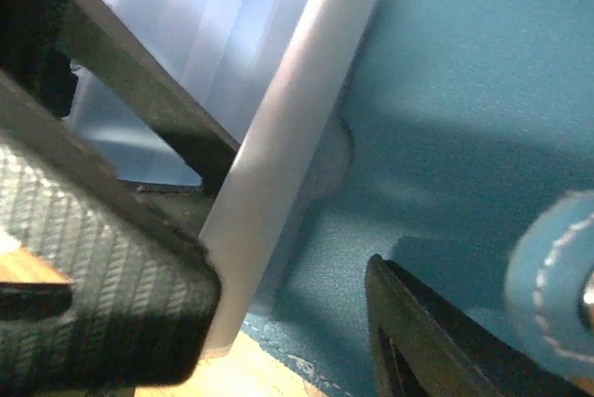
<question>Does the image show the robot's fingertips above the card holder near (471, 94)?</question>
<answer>No.</answer>
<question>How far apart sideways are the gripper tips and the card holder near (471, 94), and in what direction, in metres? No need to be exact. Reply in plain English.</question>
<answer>Taken left-right from the claw, the card holder near (471, 94) is located 0.05 m right.</answer>
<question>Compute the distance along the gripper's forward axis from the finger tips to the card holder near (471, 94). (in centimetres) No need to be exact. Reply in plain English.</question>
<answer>Looking down the gripper's axis, the fingertips are behind the card holder near (471, 94) by 2 cm.</answer>
